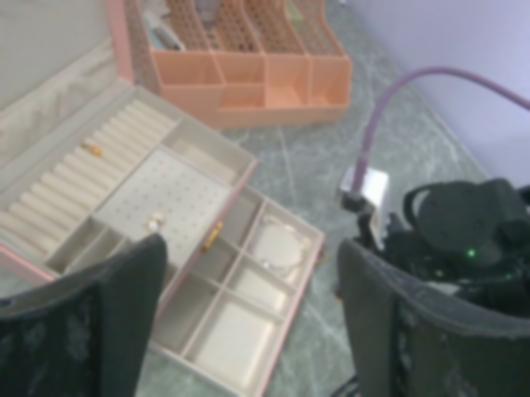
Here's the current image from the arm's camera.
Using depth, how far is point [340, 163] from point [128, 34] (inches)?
Approx. 14.3 inches
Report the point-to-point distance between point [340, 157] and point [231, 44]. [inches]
Approx. 11.2 inches
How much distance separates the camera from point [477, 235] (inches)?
Approx. 9.9 inches
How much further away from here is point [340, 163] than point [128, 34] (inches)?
Approx. 8.5 inches
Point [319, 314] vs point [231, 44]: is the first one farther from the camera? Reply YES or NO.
NO
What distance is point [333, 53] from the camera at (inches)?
Approx. 24.4 inches
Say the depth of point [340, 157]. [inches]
Approx. 23.6 inches
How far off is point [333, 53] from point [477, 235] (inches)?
Approx. 18.3 inches
